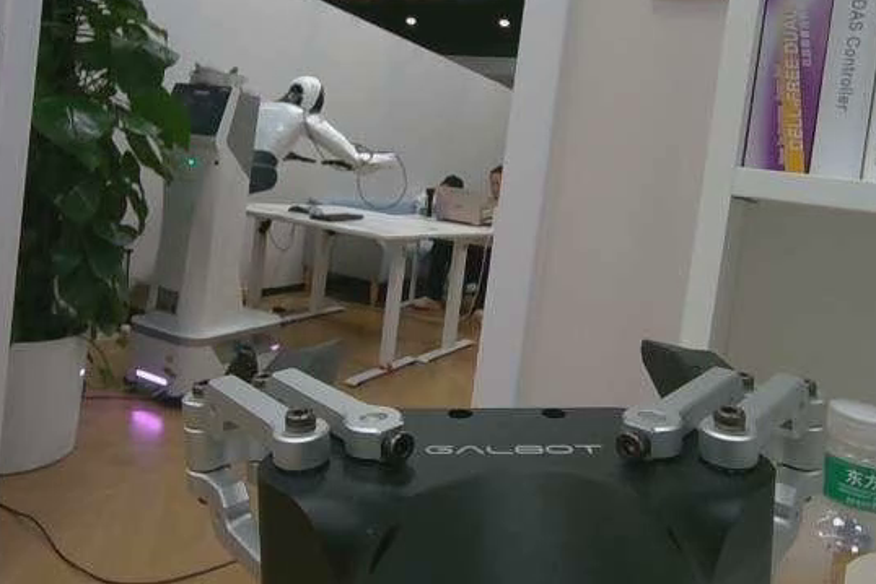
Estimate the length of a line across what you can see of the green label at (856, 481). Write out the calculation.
True size ≈ 2.7 cm
Endpoints: (850, 507), (861, 466)
Size in pixels = √((861 - 850)² + (507 - 466)²) = 42 px
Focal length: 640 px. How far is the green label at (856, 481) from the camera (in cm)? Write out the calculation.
Distance from the camera = focal length · true size / size in pixels = 640 · 2.7 / 42 = 41.1 cm
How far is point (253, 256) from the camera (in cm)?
348.8
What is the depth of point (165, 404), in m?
2.480
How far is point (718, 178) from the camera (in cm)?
41.0
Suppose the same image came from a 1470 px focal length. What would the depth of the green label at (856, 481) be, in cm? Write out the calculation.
Distance from the camera = focal length · true size / size in pixels = 1470 · 2.7 / 42 = 94.5 cm
